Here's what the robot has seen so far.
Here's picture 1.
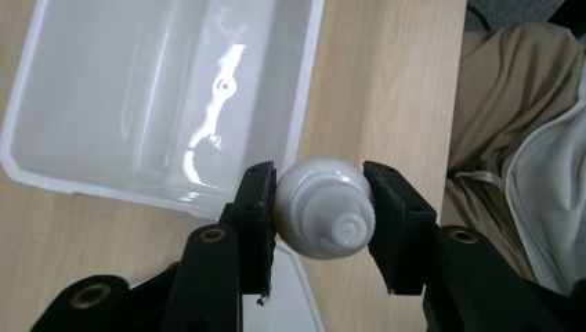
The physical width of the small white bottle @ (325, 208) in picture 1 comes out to 2.9 cm.
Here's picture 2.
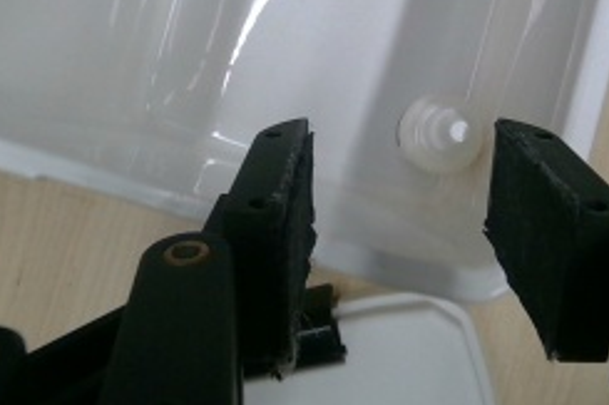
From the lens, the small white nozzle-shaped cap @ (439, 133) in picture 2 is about 23.7 cm away.
